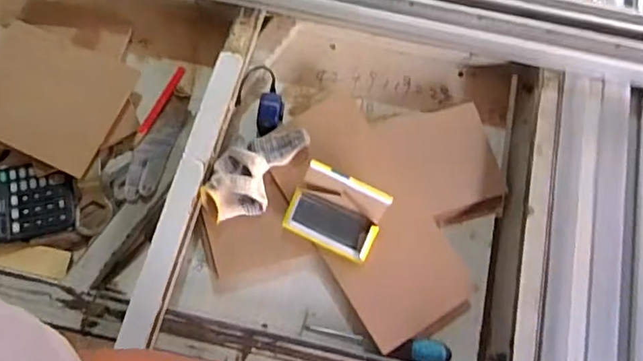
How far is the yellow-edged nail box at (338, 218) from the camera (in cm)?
76.1
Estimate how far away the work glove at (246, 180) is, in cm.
78.8
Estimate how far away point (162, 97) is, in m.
0.832
